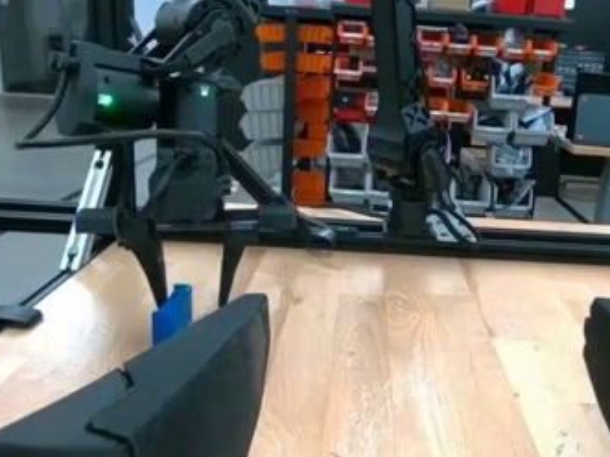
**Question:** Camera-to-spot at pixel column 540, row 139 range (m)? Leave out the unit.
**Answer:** 2.183

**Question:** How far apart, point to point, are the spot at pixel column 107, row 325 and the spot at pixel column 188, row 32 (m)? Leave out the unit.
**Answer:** 0.262

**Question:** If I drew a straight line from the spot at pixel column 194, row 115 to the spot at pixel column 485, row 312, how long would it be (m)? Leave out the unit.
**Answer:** 0.332

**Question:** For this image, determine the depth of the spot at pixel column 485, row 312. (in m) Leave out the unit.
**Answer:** 0.579

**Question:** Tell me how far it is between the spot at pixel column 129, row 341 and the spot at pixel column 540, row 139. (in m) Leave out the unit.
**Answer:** 2.014

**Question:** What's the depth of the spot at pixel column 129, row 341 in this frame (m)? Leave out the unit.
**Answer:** 0.516

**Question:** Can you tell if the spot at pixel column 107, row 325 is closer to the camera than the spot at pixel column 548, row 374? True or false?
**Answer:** false

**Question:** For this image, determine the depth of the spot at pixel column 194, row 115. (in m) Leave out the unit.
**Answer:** 0.483

